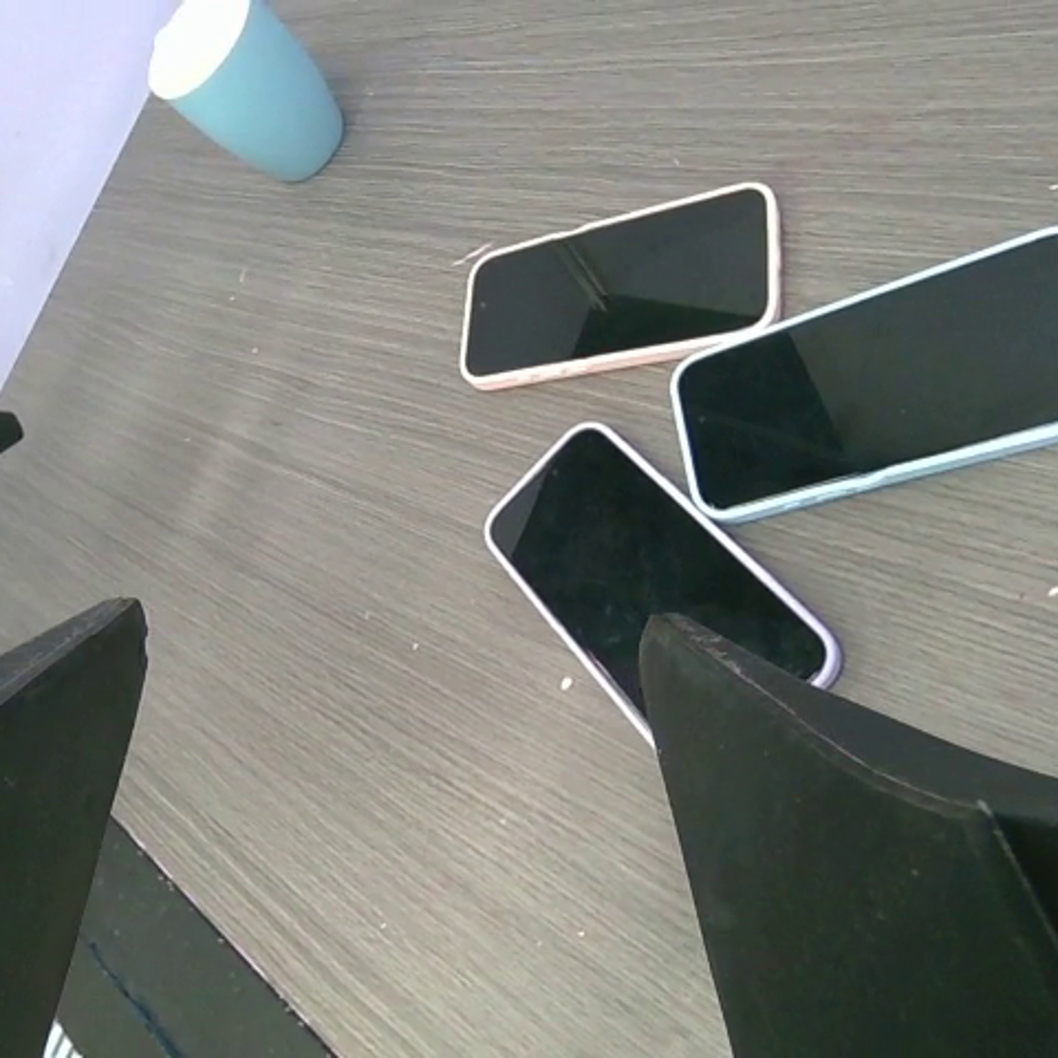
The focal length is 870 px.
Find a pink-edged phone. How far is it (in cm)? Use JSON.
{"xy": [668, 281], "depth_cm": 38.1}
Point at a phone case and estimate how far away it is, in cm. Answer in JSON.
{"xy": [997, 450], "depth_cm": 28.9}
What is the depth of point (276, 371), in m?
0.531
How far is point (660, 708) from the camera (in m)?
0.140
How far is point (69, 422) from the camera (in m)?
0.652
